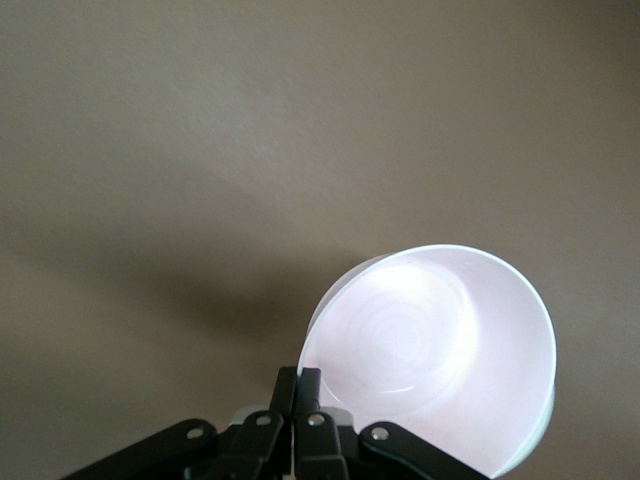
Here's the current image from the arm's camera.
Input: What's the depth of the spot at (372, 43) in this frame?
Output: Around 272 millimetres.
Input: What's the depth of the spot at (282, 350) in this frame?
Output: Around 285 millimetres.
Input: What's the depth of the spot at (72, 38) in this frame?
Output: Around 237 millimetres.
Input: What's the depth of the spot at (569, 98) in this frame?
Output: Around 306 millimetres.
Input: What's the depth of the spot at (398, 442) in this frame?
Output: Around 105 millimetres.
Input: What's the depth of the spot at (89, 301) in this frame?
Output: Around 256 millimetres.
